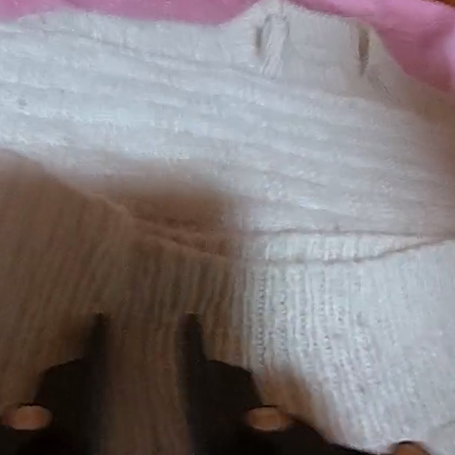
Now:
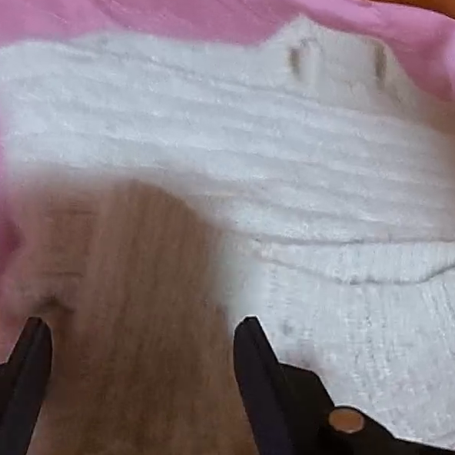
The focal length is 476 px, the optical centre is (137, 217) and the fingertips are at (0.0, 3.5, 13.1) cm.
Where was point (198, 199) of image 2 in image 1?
[91, 178]
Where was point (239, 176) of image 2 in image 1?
[158, 155]
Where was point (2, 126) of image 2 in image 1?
out of view
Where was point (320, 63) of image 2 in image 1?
[285, 41]
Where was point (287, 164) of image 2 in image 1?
[218, 143]
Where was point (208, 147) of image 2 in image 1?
[128, 123]
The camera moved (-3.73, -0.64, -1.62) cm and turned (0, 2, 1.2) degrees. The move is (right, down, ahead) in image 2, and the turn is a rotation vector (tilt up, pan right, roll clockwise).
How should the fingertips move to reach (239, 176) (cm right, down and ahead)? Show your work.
Match in image 1: (158, 155)
Lens distortion: small
Corrected for the turn = (158, 155) rotated by (0, -2, -1.2) degrees = (140, 155)
Parallax in x = 140 − 239 = -99 px
Pixels from centre = 140 − 137 = 3 px
Depth = (focal length × move right − pixels from centre × move ahead) ÷ parallax = (476 × (-3.73) − 3 × (-1.62)) ÷ (-99) = (-1775.48 − (-4.86)) ÷ (-99) = -1770.62 ÷ (-99) = 17.9 cm
Right of the camera = (x − centre x) × depth ÷ focal length = (239 − 137) × 17.9 ÷ 476 = 3.8 cm
Down from the camera = (y − centre y) × depth ÷ focal length = (176 − 217) × 17.9 ÷ 476 = -1.5 cm
From the fingertips = (right, down, depth) − fingertips = (3.8, -1.5, 17.9) − (0.0, 3.5, 13.1) = (3.8, -5.0, 4.8) cm
Would closing now pinch that exact spot? no
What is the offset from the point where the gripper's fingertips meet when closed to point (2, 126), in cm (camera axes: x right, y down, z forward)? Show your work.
Match in image 1: out of view, so can't triangulate
Depth by eye ≈ 18.7 cm
Right of the camera ≈ -5.5 cm
Down from the camera ≈ -3.7 cm
From the fingertips = (right, down, depth) − fingertips = (-5.5, -3.7, 18.7) − (0.0, 3.5, 13.1) = (-5.5, -7.2, 5.6) cm
Would closing now pinch that exact spot? no
